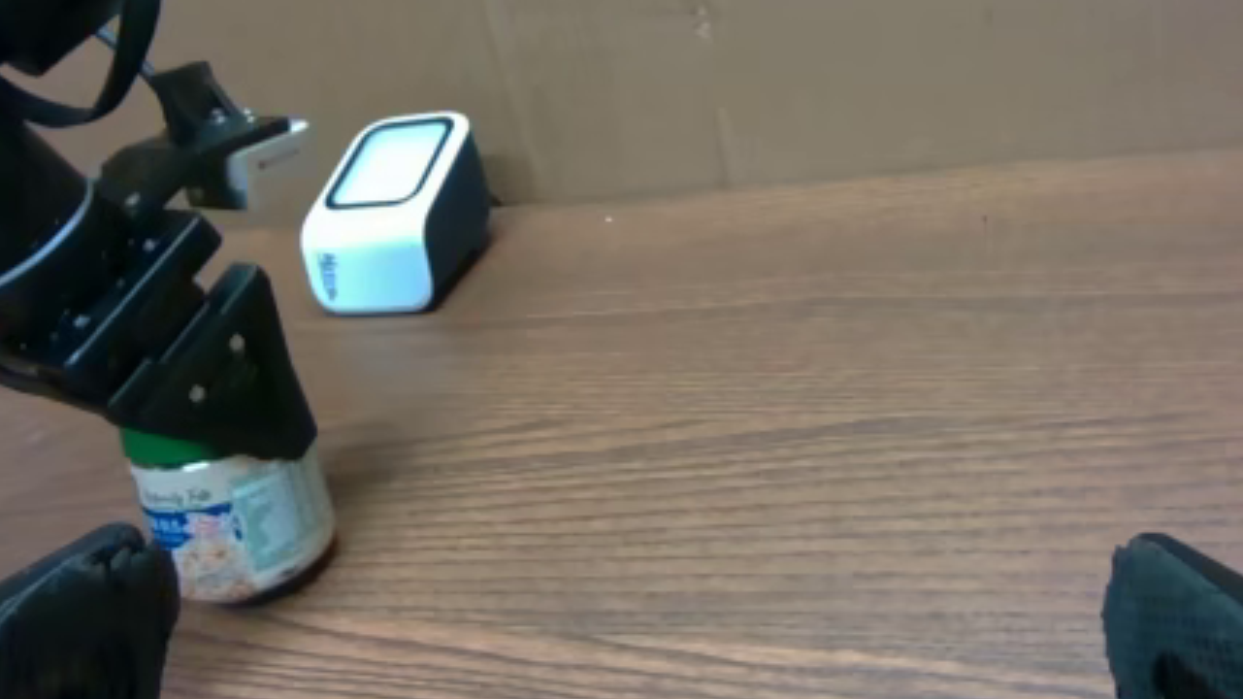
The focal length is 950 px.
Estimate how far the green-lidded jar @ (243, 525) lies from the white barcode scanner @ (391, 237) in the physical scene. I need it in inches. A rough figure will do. 9 in
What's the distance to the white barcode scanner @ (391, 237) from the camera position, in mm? 561 mm
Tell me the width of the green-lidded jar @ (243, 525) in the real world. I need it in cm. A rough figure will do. 7 cm
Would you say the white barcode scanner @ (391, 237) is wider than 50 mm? yes
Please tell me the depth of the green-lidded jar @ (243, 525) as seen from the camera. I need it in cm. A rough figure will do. 36 cm
